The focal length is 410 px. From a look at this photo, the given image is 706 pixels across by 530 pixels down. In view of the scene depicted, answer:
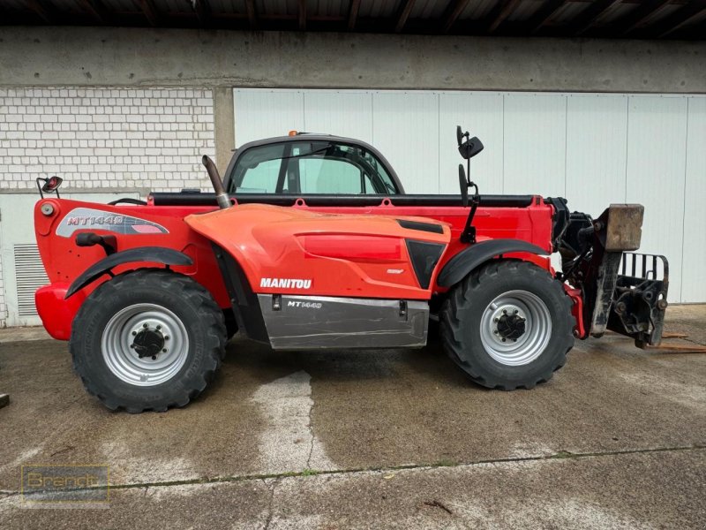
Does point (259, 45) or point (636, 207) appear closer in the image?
point (636, 207)

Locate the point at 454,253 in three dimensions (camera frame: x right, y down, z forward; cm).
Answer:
(84, -10, 342)

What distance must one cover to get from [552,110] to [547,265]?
4.66m

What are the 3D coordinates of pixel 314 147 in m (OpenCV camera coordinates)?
(-0.36, -1.10, 3.89)

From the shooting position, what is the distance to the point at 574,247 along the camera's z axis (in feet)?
13.3

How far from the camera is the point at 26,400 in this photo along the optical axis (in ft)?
10.3

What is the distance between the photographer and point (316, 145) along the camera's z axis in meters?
3.89

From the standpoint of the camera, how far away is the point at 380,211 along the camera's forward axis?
3.32 m

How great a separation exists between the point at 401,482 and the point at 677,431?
1.78 metres

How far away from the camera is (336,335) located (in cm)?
285

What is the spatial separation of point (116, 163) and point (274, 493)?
606 centimetres

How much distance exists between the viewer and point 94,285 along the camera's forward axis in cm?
317

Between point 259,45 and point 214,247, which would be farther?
point 259,45

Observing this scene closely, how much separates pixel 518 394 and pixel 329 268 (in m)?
1.65

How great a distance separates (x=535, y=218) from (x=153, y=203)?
315cm

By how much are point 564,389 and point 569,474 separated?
122 centimetres

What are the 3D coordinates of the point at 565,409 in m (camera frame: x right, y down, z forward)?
(1.42, 0.97, 2.78)

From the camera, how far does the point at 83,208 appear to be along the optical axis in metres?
3.09

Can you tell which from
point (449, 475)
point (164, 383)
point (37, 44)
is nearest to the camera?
point (449, 475)

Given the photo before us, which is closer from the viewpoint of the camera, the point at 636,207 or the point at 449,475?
the point at 449,475

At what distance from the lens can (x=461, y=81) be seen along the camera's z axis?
6672mm

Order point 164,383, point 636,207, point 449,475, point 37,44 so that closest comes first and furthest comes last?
1. point 449,475
2. point 164,383
3. point 636,207
4. point 37,44

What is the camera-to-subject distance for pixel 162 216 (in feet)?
10.2
